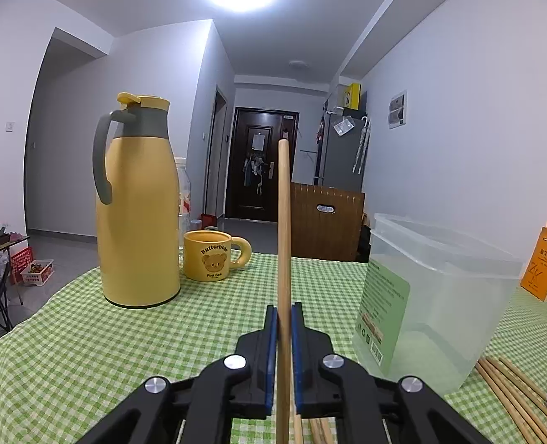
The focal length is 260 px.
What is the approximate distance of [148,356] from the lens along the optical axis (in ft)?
0.792

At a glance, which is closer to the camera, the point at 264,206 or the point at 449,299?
the point at 449,299

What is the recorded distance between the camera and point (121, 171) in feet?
0.989

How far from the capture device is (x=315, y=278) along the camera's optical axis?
0.533 metres

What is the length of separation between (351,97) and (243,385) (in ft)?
11.588

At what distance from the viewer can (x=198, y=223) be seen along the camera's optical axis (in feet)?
9.644

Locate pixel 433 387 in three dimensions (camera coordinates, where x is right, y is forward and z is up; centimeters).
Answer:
(17.4, 19.5, -17.5)

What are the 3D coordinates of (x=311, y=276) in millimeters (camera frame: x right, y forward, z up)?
(82, 542, -117)

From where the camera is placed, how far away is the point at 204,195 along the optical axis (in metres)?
3.444

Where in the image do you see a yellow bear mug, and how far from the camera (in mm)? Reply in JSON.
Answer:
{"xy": [212, 255], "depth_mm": 458}

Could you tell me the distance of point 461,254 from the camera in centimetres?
15.7

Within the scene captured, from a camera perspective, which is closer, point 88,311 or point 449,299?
point 449,299

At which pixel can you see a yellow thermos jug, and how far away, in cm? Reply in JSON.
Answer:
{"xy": [136, 213], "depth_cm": 31.6}

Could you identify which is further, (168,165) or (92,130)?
(92,130)

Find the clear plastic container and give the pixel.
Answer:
(440, 301)

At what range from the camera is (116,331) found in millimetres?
271

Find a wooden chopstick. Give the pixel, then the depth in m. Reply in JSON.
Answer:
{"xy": [284, 226], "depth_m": 0.145}

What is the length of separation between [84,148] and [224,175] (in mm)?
2538

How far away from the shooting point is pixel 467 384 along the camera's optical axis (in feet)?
0.680

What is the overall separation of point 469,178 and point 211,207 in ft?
11.456

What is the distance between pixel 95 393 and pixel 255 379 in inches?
9.03
